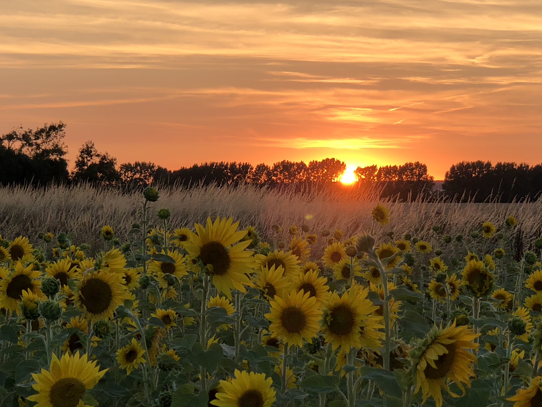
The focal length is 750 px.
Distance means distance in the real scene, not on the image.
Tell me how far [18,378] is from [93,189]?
52.7 ft

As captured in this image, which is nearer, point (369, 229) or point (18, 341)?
point (18, 341)

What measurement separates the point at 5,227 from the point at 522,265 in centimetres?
1105

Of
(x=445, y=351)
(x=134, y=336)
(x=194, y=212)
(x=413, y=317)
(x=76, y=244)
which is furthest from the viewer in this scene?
(x=194, y=212)

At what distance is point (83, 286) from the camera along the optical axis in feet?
11.7

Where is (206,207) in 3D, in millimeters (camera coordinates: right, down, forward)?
(-1348, 75, 15963)

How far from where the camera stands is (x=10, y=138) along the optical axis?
5163 centimetres

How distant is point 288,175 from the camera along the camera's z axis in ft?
142

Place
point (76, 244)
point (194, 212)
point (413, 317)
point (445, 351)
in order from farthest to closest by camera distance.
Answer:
point (194, 212)
point (76, 244)
point (413, 317)
point (445, 351)

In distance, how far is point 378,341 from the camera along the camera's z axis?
2.69m

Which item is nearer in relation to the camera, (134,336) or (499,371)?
(499,371)

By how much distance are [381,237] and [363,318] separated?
29.0ft

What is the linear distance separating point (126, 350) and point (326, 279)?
1.07 m

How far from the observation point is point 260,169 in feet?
148

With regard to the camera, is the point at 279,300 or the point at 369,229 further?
the point at 369,229

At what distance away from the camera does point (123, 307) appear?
11.4 feet

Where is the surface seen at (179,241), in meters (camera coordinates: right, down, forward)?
(-0.49, 0.20, 4.11)

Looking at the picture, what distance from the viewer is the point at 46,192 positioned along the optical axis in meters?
18.5

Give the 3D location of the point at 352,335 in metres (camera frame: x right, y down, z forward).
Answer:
(0.29, 0.47, 2.69)

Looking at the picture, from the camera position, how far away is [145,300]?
16.4ft

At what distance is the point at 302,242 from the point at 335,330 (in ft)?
8.99

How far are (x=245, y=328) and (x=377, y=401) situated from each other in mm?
1126

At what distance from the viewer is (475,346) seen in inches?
87.0
